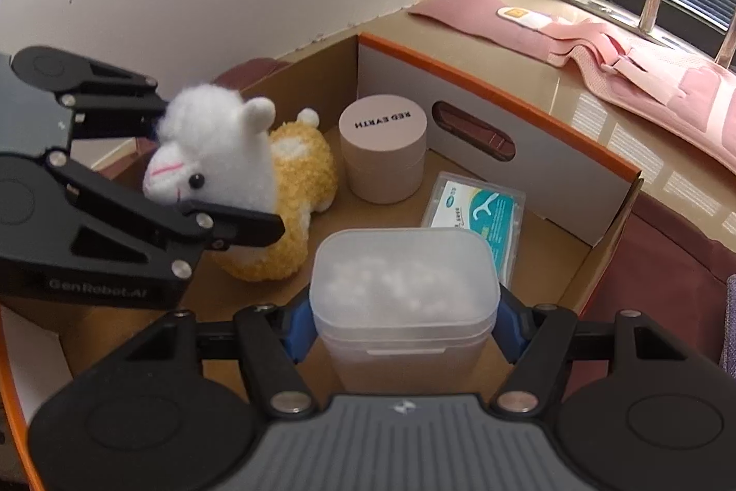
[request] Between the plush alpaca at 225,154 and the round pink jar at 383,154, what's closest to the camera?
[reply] the plush alpaca
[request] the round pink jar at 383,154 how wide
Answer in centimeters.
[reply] roughly 5.1 centimeters
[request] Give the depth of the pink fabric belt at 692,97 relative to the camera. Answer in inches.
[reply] roughly 13.8 inches
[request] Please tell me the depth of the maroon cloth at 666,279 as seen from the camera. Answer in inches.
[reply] roughly 8.2 inches
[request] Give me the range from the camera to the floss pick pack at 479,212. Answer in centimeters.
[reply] roughly 21.8 centimeters
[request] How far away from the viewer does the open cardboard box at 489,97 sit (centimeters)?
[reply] roughly 22.6 centimeters
